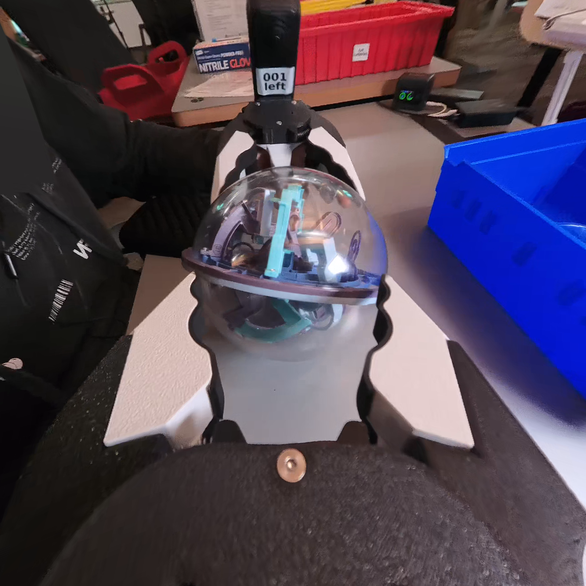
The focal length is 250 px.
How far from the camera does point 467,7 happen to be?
4086 mm

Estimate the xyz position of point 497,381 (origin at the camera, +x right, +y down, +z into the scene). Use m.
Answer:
(0.182, 0.079, 0.220)

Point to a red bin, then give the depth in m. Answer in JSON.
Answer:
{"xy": [364, 41], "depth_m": 0.610}

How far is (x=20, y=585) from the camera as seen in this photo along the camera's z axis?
0.04m

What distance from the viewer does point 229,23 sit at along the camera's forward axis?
869mm

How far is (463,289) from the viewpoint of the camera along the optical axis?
281mm

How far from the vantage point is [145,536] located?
0.04 meters

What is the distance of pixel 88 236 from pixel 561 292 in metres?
0.46

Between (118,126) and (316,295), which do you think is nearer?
(316,295)

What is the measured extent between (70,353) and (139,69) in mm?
961

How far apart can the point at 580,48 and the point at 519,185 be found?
0.18 m

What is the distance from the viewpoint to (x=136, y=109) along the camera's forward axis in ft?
2.93

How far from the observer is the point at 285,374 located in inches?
9.41

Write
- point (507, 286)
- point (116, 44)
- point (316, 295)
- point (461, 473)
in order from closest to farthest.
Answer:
point (461, 473) → point (316, 295) → point (507, 286) → point (116, 44)

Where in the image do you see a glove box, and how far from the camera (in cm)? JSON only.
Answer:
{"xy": [222, 60], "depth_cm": 80.4}

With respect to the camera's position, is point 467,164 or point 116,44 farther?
point 116,44

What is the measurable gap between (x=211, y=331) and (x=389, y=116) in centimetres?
65.7

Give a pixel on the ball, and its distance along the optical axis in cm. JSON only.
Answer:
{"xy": [285, 253], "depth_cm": 13.6}

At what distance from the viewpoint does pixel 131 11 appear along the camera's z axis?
4342mm

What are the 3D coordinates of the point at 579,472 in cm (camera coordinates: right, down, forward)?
(20.8, 13.0, 17.8)
